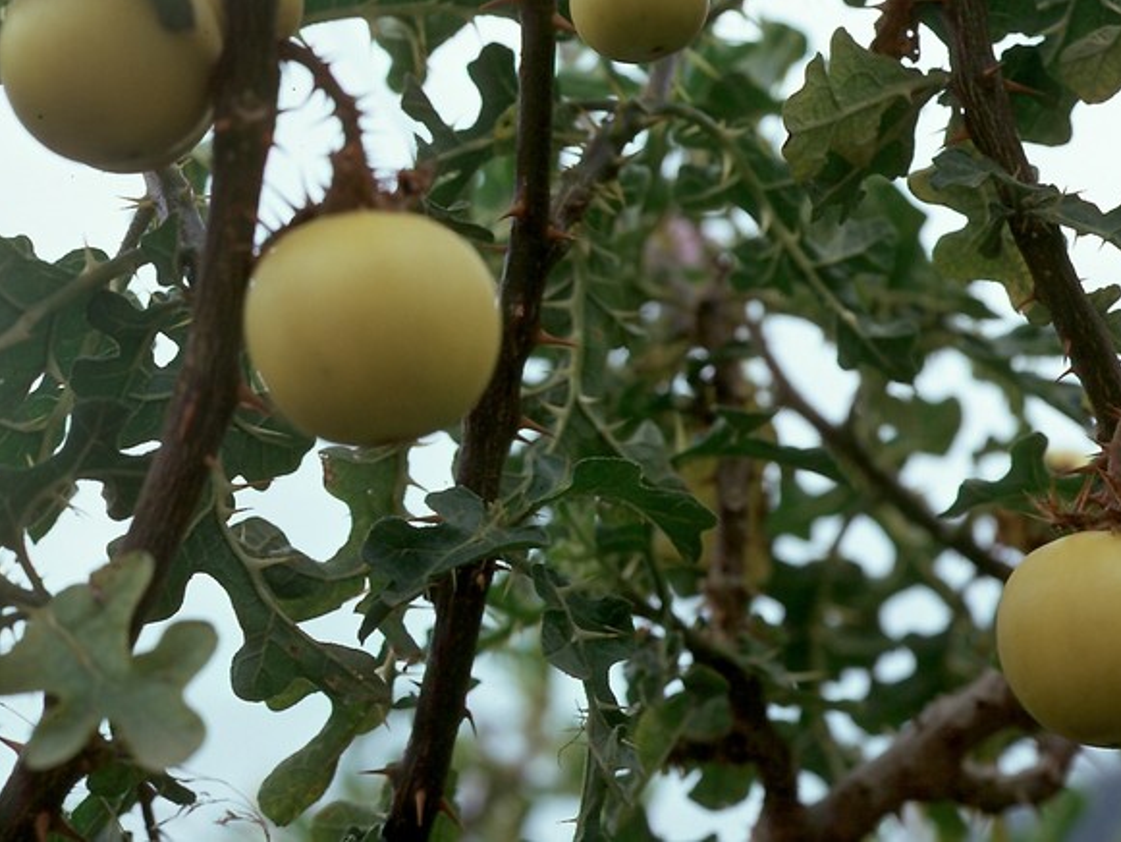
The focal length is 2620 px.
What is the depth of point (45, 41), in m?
0.561
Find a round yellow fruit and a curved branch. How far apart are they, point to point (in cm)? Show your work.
Round yellow fruit: at (373, 327), depth ≈ 54.3 cm
Curved branch: at (998, 112), depth ≈ 70.8 cm
Offset in the image plane ≈ 15.6 cm
Depth offset = 70.8 − 54.3 = 16.5 cm
Straight-line distance = √(offset in the image plane² + depth offset²) = √(15.6² + 16.5²) = 22.7 cm
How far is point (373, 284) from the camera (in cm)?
54.4
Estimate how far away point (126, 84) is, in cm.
56.1
